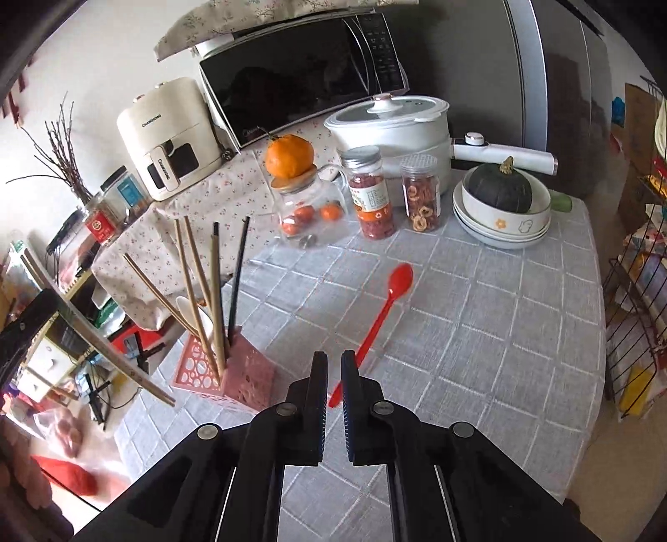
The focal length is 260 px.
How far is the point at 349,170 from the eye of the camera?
13.14 inches

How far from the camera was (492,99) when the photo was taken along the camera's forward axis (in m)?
0.419

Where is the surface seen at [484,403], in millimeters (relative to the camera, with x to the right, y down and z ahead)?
(157, 115, 219)

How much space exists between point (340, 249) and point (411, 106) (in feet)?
0.972

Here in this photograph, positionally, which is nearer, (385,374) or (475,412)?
(475,412)

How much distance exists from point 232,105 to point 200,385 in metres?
0.527

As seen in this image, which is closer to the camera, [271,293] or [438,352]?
[438,352]

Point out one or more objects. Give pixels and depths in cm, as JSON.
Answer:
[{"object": "red spoon", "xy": [382, 309], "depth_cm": 33.0}, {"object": "pink holder", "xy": [234, 375], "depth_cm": 23.2}]

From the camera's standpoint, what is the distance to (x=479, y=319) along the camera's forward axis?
0.915 feet

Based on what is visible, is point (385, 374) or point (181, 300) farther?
point (385, 374)

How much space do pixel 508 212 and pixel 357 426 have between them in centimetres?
33.6

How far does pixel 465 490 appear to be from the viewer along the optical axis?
0.044 metres

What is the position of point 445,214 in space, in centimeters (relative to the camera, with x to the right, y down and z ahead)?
(19.4, -13.9, 40.9)

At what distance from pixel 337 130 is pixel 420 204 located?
185 millimetres

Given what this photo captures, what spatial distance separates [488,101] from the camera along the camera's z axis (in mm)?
434

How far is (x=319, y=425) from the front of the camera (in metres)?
0.073

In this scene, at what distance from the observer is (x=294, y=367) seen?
0.314 m

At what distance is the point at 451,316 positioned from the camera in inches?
11.59
